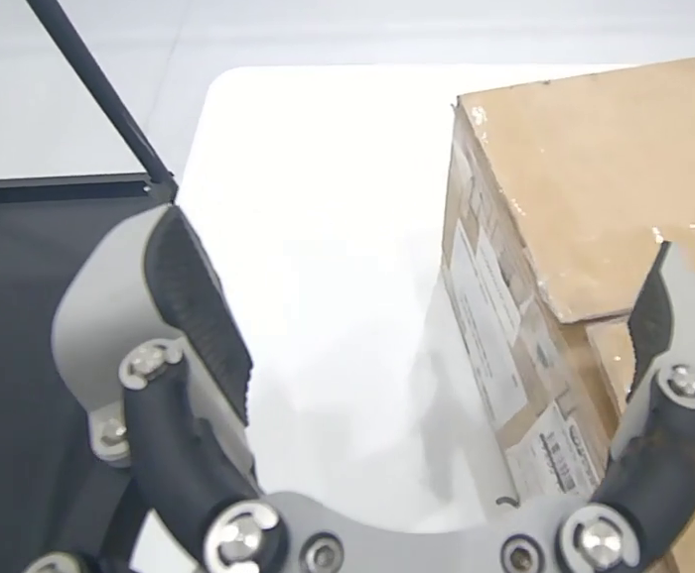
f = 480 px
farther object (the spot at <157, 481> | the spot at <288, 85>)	The spot at <288, 85>
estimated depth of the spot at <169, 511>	7.7 cm
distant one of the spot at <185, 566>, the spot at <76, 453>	The spot at <76, 453>
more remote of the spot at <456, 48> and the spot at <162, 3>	The spot at <162, 3>
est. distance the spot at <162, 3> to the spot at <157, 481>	189.0 cm
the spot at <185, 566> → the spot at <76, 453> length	34.8 cm
